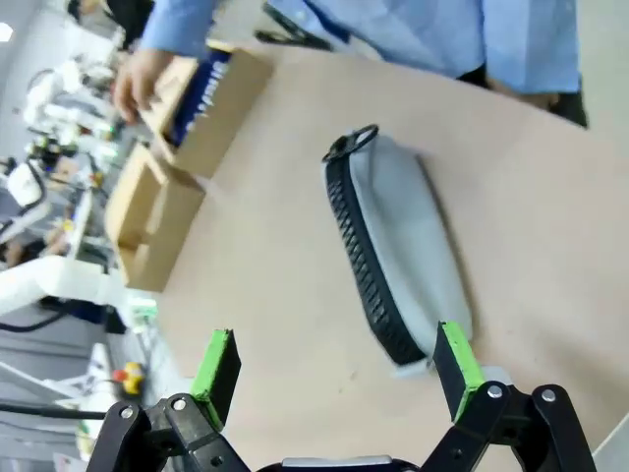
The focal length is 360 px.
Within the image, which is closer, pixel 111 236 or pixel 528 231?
pixel 528 231

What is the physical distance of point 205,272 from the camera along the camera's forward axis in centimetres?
60.1

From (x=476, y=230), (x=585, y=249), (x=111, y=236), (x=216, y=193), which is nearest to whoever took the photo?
(x=585, y=249)

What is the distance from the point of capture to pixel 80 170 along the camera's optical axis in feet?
8.86

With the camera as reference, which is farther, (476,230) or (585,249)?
(476,230)

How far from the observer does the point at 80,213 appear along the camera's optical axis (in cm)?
223.9

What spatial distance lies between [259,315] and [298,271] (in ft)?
0.29

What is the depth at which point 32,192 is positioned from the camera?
0.86m

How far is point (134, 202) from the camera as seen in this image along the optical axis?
0.76 metres

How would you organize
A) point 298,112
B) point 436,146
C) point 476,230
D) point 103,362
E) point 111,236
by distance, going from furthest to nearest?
point 103,362, point 111,236, point 298,112, point 436,146, point 476,230

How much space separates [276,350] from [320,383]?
8.4cm

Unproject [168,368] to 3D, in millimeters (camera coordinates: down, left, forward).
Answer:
(352, 410, 913)

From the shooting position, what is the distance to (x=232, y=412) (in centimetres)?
47.1

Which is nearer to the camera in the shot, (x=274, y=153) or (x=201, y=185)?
(x=274, y=153)

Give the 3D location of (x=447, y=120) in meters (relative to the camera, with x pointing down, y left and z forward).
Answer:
(-0.127, -0.138, 0.338)

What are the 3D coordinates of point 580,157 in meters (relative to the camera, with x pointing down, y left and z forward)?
(-0.072, -0.223, 0.235)

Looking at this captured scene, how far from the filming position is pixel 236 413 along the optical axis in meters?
0.47

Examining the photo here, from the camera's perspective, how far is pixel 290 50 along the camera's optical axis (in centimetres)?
58.5

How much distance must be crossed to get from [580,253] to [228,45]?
25.87 inches

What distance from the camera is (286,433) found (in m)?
0.39

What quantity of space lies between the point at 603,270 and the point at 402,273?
0.536 ft

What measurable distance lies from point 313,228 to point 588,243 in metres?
0.31

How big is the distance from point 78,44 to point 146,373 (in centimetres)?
606.7
